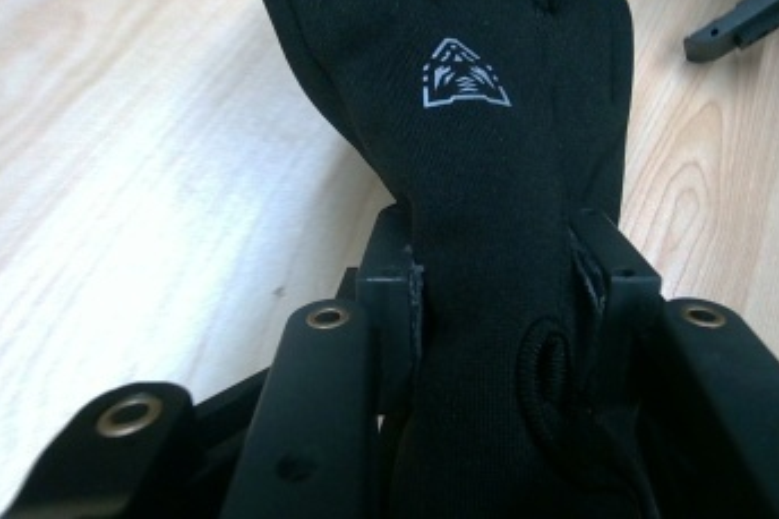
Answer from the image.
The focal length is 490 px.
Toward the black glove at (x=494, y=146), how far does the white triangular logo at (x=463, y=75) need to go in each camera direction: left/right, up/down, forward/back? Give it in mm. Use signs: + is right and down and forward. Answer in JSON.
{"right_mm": 6, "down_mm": 15, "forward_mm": -5}
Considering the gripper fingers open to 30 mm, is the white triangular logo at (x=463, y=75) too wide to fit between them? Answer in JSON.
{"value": false}
